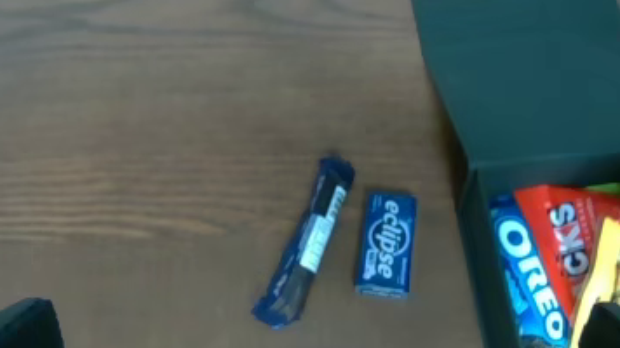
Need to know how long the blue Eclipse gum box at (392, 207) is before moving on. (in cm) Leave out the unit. 7.9
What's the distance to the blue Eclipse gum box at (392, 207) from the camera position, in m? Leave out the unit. 0.445
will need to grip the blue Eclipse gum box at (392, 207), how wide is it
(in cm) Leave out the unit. 3.8
